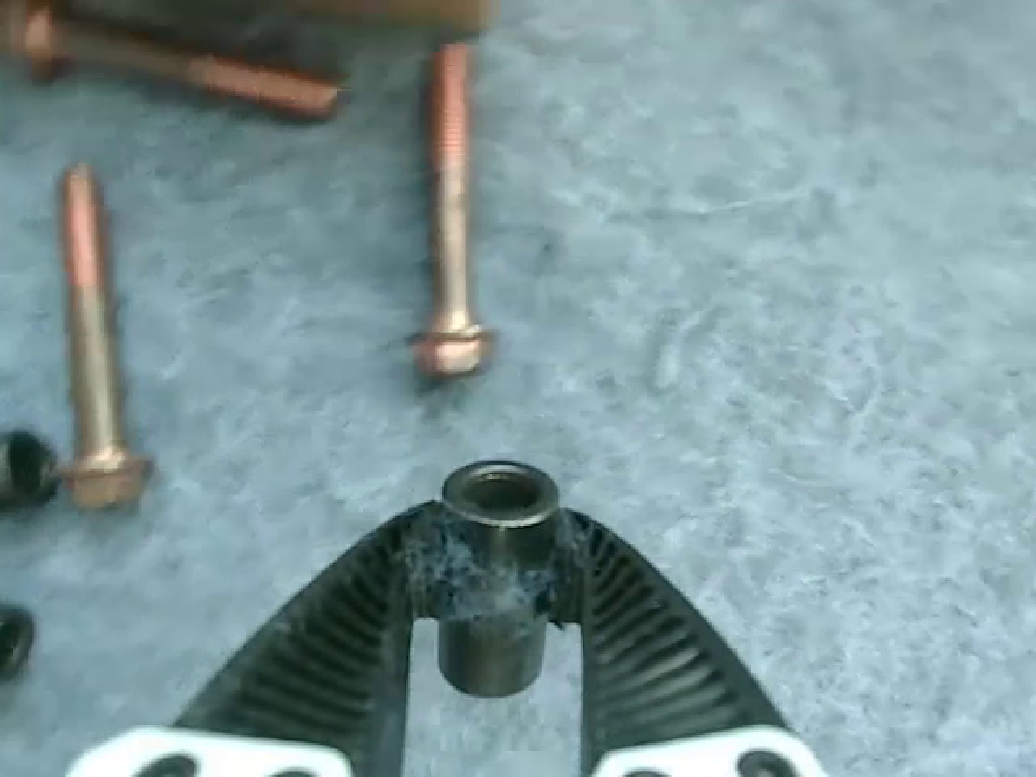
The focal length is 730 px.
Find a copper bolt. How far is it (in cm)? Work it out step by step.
Pixel: (106, 476)
Opposite edges: (105, 215), (107, 505)
Span in the image = √((107 - 105)² + (505 - 215)²) = 290 px
Real span ≈ 6.7 cm
Distance = focal length × real span / span in the image = 730 × 6.7 / 290 = 16.9 cm
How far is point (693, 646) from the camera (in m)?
0.09
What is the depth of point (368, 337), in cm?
17.5
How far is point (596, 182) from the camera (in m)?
0.18
